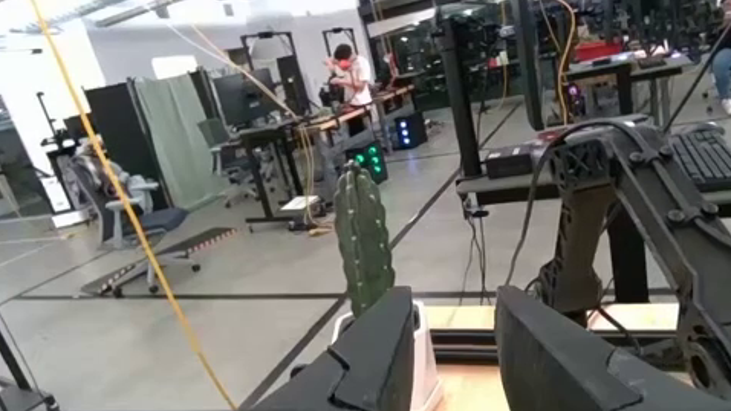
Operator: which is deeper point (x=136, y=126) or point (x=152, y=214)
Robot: point (x=136, y=126)
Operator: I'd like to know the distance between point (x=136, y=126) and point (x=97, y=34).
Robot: approximately 3.7 feet
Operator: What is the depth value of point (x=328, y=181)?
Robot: approximately 16.1 feet
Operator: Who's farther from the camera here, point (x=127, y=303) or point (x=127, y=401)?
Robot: point (x=127, y=303)
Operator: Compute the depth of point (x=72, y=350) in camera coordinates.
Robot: approximately 9.8 feet
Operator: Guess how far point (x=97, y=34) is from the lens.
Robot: approximately 16.7 feet
